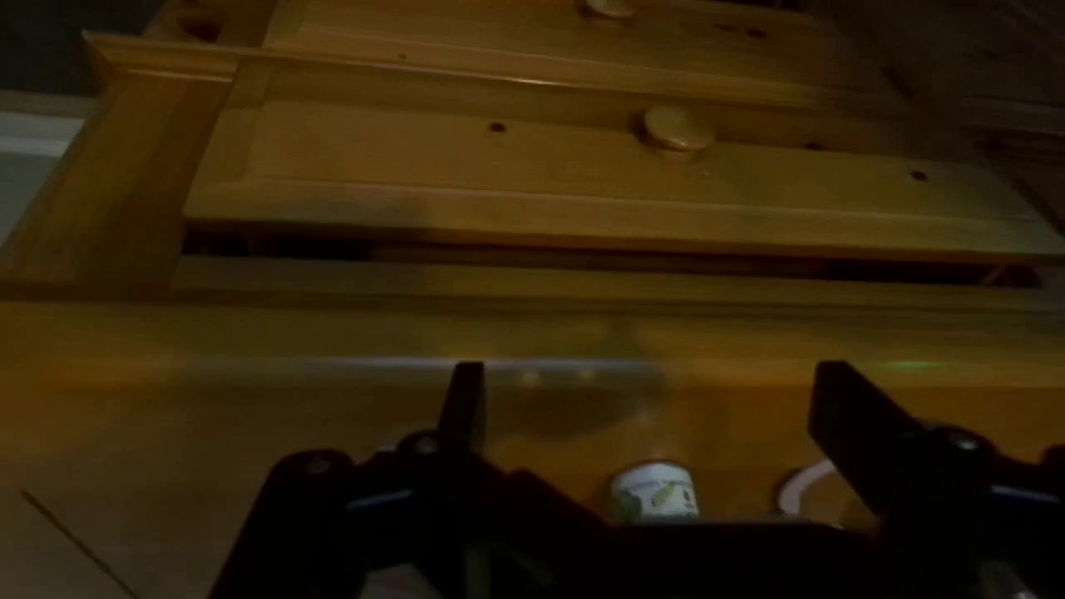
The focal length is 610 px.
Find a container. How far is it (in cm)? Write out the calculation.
Position in the image: (654, 493)
Opposite edges: (610, 495), (694, 488)
Size in the image = sqrt((694 - 610)**2 + (495 - 488)**2) = 84 px
Real size ~ 4.2 cm
Depth = focal length * real size / size in the image = 610 * 4.2 / 84 = 30.5 cm
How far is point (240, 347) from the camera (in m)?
0.218
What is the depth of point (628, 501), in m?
0.300
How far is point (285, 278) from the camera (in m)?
0.300
